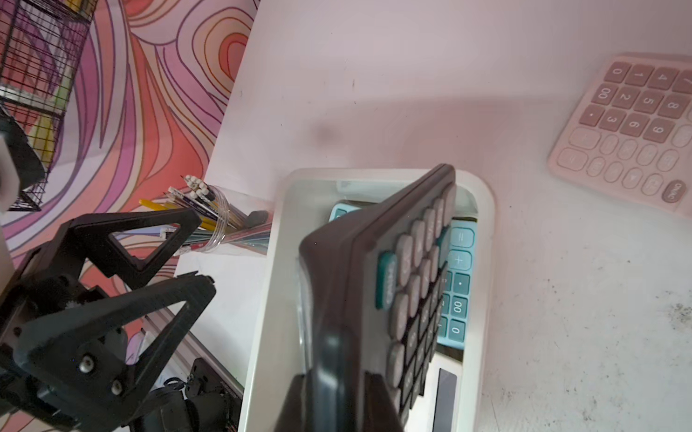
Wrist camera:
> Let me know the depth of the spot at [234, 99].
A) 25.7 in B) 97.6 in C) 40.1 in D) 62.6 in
A
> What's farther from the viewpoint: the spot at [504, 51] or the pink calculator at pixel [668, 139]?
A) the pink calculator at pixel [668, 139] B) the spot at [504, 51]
B
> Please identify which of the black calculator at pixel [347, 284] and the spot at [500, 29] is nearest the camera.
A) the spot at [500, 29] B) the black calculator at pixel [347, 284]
B
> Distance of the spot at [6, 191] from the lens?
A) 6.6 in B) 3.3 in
A
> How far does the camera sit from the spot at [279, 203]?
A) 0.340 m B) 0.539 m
A
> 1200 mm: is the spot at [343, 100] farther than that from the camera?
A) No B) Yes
A
